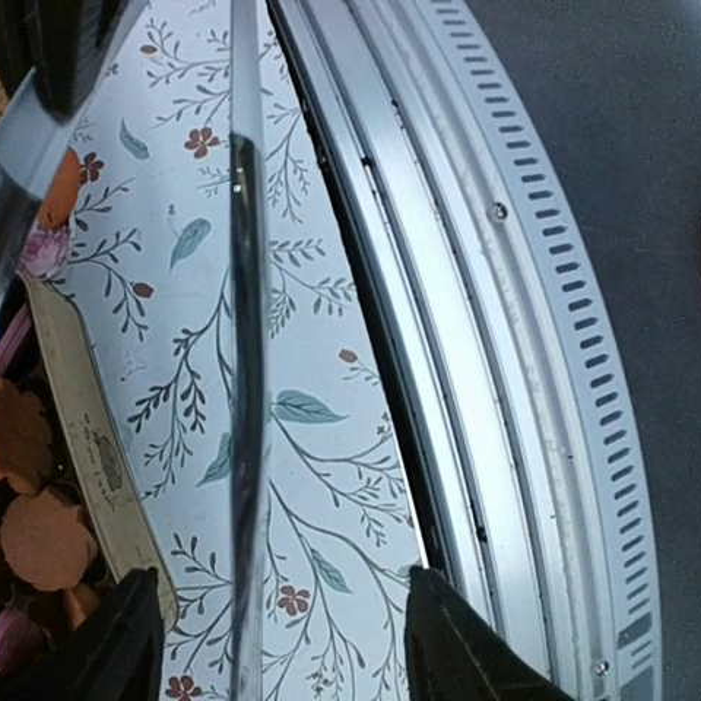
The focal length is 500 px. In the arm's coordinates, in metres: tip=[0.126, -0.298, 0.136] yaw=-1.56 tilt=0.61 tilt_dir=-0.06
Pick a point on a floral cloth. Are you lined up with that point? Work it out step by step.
Floral cloth: pixel (143, 262)
Spot straight below the gripper: (271, 500)
Offset right in the image ≈ -0.063 m
Offset up in the image ≈ 0.114 m
Image right, in the arm's axes = (cos(yaw), sin(yaw)) = (cos(-1.56), sin(-1.56)) = (0.011, -1.000)
Image up, in the arm's axes = (-sin(yaw), cos(yaw)) = (1.000, 0.011)
Move = offset right × image right + offset up × image up = -0.063 × (0.011, -1.000) + 0.114 × (1.000, 0.011) = (0.113, 0.064) m
Goal = tip + move = (0.126, -0.298) + (0.113, 0.064) = (0.239, -0.234) m
Length of the move = √(0.113² + 0.064²) = 0.130 m
Lined up (within 0.02 m)? 0.130 ≥ 0.02, so no
